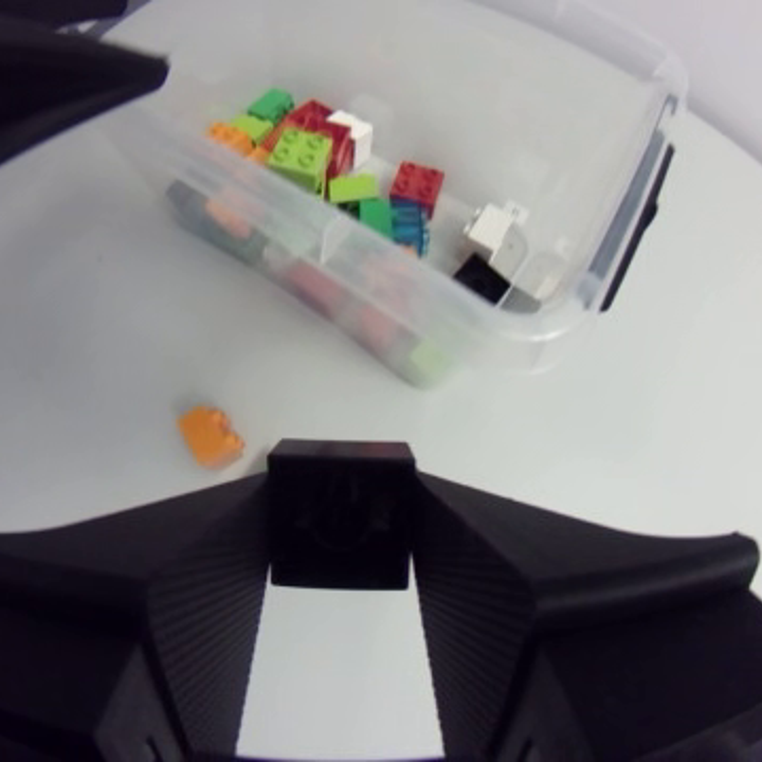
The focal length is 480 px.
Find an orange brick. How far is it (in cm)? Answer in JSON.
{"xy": [212, 441], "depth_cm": 25.6}
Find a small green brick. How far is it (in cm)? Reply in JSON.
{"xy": [274, 104], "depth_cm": 32.6}
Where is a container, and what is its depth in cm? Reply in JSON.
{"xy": [515, 94], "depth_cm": 22.8}
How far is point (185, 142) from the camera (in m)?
0.140
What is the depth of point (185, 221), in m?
0.324
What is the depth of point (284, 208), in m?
0.130
